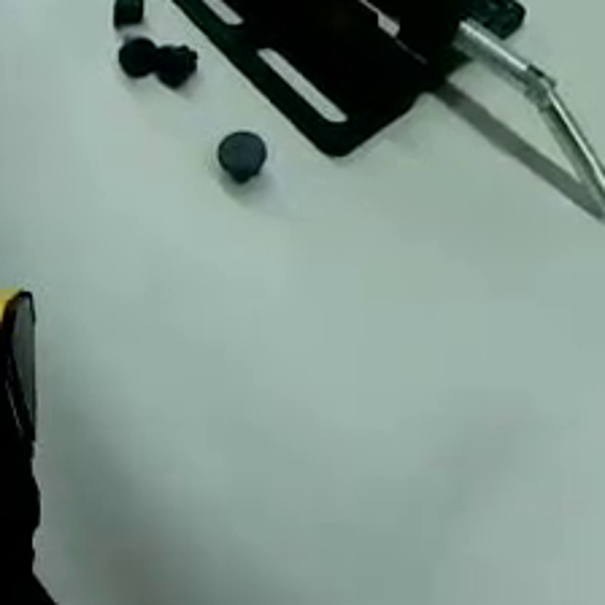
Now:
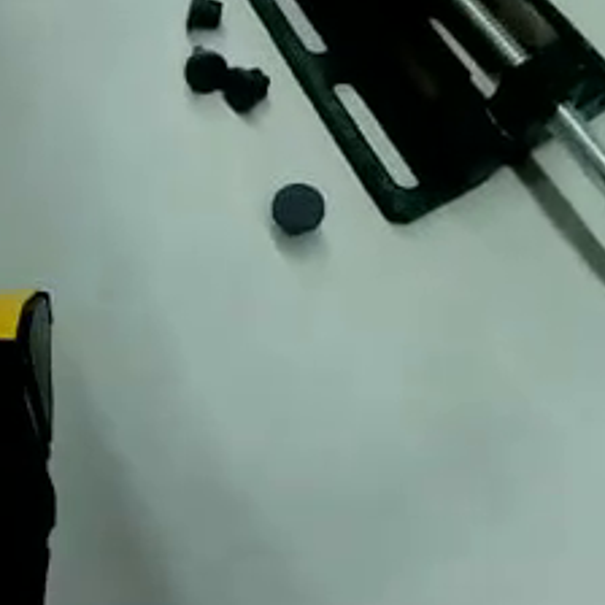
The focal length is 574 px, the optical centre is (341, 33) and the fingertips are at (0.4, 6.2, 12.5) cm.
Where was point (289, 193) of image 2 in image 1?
[231, 140]
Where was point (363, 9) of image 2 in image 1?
out of view
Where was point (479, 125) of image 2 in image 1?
[394, 59]
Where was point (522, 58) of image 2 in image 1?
out of view
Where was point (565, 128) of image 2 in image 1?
[471, 41]
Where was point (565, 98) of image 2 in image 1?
[467, 16]
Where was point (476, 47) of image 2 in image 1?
out of view
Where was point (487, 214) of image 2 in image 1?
[417, 135]
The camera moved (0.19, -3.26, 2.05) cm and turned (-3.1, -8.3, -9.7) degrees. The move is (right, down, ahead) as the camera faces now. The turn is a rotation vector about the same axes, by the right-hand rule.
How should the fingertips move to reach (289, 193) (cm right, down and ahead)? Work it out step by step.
Same point in image 1: (231, 140)
Lens distortion: small
Without the rotation = (231, 140) rotated by (3.1, 8.3, 9.7) degrees = (302, 94)
Parallax in y = 94 - 193 = -99 px
Pixels from centre = 94 - 33 = 61 px
Depth = (focal length * move down - pixels from centre * move ahead) / parallax = (574 * (-3.26) - 61 * 2.05) / (-99) = (-1871.24 - 125.05) / (-99) = -1996.29 / (-99) = 20.2 cm
Right of the camera ≈ -1.9 cm
Down from the camera ≈ 5.8 cm
Offset = (right, down, depth) - fingertips = (-1.9, 5.8, 20.2) - (0.4, 6.2, 12.5) = (-2.3, -0.4, 7.7) cm
Would closing now pinch that exact spot? no
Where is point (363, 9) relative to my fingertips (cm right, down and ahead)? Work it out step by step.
Same point in image 1: out of view, so can't triangulate
Depth ≈ 24.4 cm
Right of the camera = (x - centre x) * depth / focal length = (363 - 341) * 24.4 / 574 = 0.9 cm
Down from the camera = (y - centre y) * depth / focal length = (9 - 33) * 24.4 / 574 = -1.0 cm
Offset = (right, down, depth) - fingertips = (0.9, -1.0, 24.4) - (0.4, 6.2, 12.5) = (0.5, -7.2, 11.9) cm
Would closing now pinch that exact spot? no
